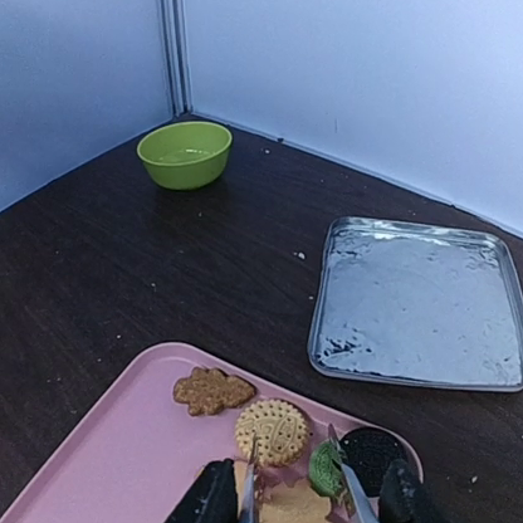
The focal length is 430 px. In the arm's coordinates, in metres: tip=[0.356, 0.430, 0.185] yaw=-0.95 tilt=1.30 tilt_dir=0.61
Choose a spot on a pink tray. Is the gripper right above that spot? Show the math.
Pink tray: at (106, 482)
Spot straight below the gripper: below the image
Offset right in the image ≈ -0.129 m
Offset up in the image ≈ 0.048 m
Image right, in the arm's axes = (cos(yaw), sin(yaw)) = (cos(-0.95), sin(-0.95)) = (0.582, -0.813)
Image up, in the arm's axes = (-sin(yaw), cos(yaw)) = (0.813, 0.582)
Move = offset right × image right + offset up × image up = -0.129 × (0.582, -0.813) + 0.048 × (0.813, 0.582) = (-0.036, 0.133) m
Goal = tip + move = (0.356, 0.430) + (-0.036, 0.133) = (0.320, 0.563) m
Length of the move = √((-0.036)² + 0.133²) = 0.138 m
Lined up (within 0.02 m)? 0.138 ≥ 0.02, so no
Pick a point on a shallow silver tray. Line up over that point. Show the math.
Shallow silver tray: at (423, 303)
Spot straight below the gripper: below the image
Offset right in the image ≈ 0.106 m
Offset up in the image ≈ 0.214 m
Image right, in the arm's axes = (cos(yaw), sin(yaw)) = (cos(-0.95), sin(-0.95)) = (0.582, -0.813)
Image up, in the arm's axes = (-sin(yaw), cos(yaw)) = (0.813, 0.582)
Move = offset right × image right + offset up × image up = 0.106 × (0.582, -0.813) + 0.214 × (0.813, 0.582) = (0.236, 0.038) m
Goal = tip + move = (0.356, 0.430) + (0.236, 0.038) = (0.592, 0.468) m
Length of the move = √(0.236² + 0.038²) = 0.239 m
Lined up to begin with (within 0.02 m)? 0.239 ≥ 0.02, so no
